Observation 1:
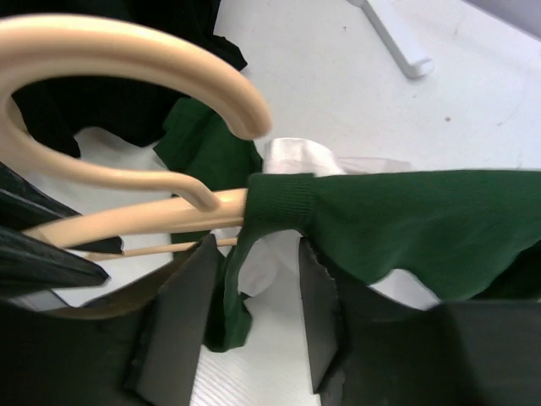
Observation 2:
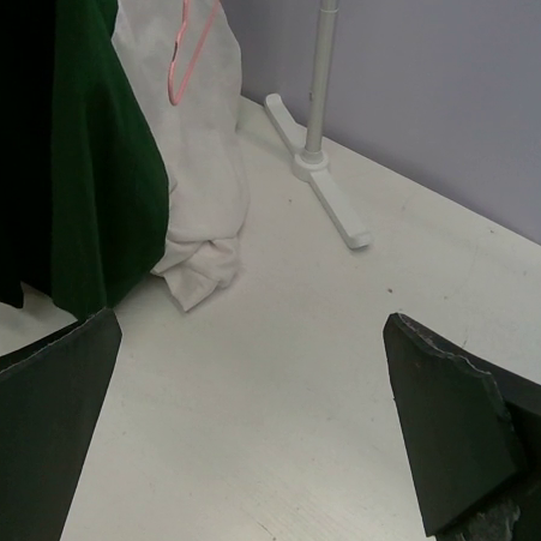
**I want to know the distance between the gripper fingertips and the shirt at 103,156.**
31.5 cm.

